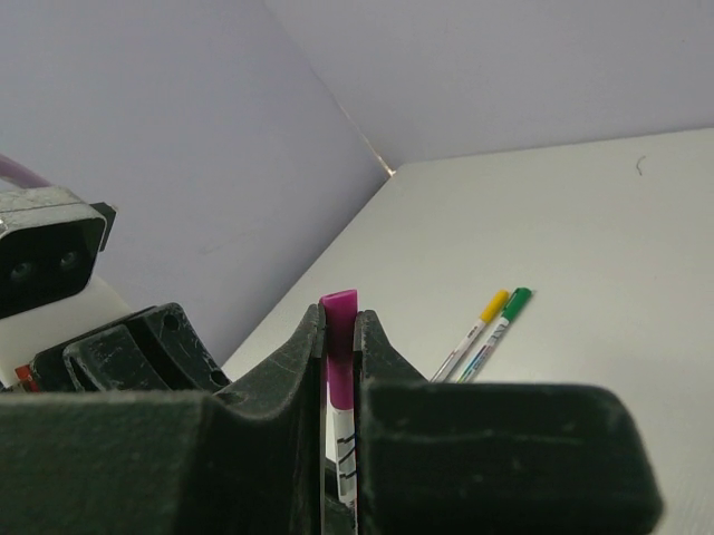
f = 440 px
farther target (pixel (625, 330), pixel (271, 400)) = Pixel (625, 330).
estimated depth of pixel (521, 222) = 54 cm.
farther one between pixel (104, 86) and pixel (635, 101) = Pixel (104, 86).
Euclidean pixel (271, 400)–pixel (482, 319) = 41 cm.
